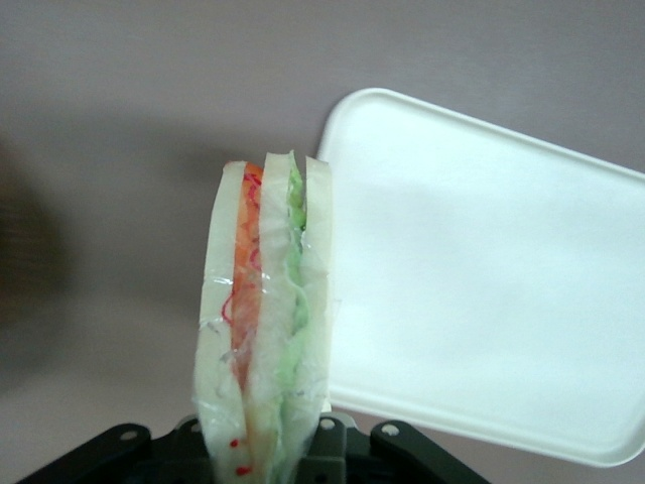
Query: Where in the image can you see the cream-beige tray? Don't guess: give n/a if it isn't shown.
Result: x=485, y=281
Query: depth of the sandwich seen at x=267, y=334
Answer in cm. Digits only. Don't guess: give n/a if it isn't shown.
Result: 10.8
